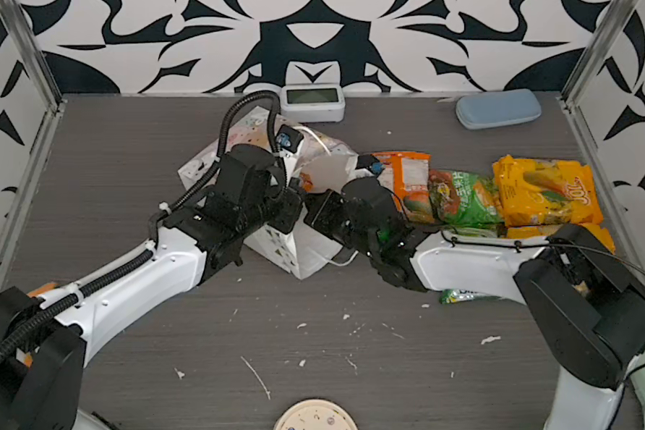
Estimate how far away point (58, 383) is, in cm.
44.2
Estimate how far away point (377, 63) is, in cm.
122.7
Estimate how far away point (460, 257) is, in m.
0.620
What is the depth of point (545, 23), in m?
1.148
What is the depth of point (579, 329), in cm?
48.8
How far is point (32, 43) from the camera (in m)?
1.145
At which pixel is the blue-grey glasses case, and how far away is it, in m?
(474, 111), 1.175 m
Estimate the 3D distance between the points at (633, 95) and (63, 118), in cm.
118.2
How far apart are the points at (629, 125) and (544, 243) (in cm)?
69.1
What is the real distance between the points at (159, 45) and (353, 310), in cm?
68.1
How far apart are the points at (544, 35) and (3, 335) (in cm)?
112.1
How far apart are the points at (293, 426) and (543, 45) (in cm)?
91.4
